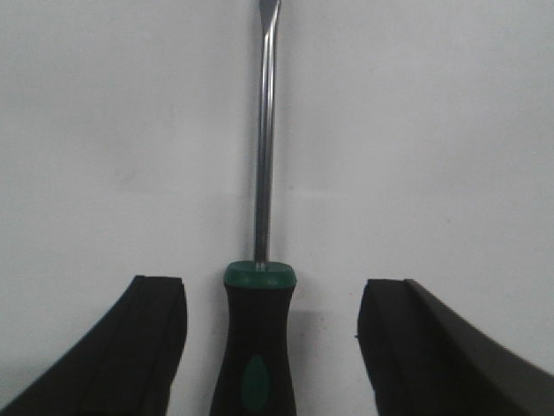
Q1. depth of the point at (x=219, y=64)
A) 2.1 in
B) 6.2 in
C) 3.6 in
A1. B) 6.2 in

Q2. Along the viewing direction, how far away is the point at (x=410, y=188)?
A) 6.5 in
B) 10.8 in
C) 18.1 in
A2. A) 6.5 in

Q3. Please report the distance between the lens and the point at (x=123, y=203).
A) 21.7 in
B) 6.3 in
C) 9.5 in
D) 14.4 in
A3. B) 6.3 in

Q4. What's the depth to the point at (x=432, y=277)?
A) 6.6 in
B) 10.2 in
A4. A) 6.6 in

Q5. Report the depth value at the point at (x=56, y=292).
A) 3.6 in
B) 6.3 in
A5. B) 6.3 in

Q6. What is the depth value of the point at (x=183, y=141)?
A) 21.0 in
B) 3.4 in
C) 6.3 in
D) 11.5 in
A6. C) 6.3 in

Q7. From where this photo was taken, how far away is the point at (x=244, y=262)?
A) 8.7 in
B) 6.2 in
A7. B) 6.2 in

